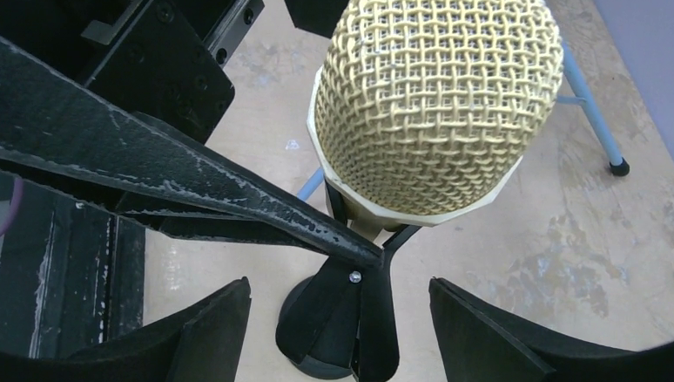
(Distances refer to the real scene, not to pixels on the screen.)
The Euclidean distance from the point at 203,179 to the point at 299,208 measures 2.4 cm.
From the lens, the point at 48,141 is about 7.2 cm away.
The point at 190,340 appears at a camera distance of 8.4 cm.
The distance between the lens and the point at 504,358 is 7.6 cm.
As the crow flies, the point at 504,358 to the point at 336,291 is 5.6 cm.
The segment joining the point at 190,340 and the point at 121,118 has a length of 5.0 cm.
